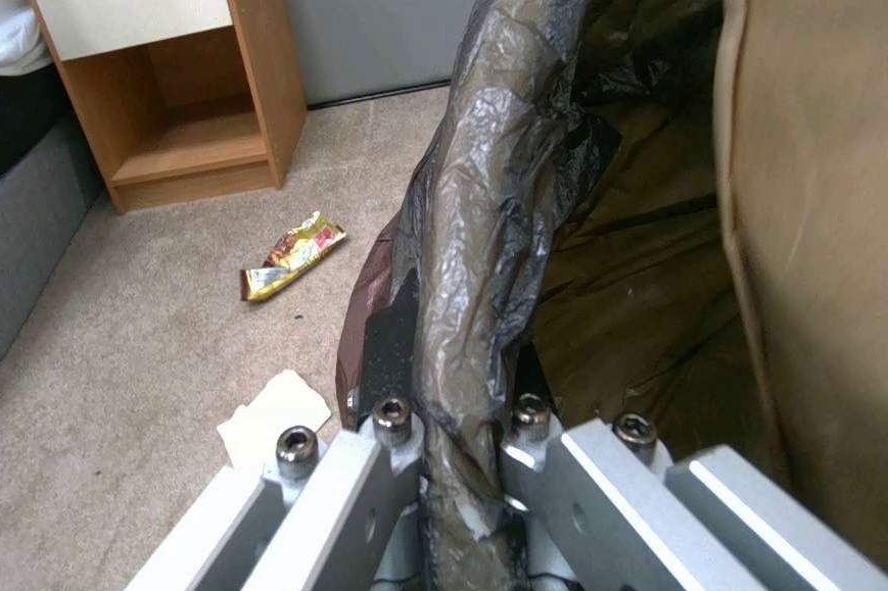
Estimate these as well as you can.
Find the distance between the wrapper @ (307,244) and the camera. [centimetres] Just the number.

85.6

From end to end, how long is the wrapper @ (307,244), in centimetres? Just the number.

18.9

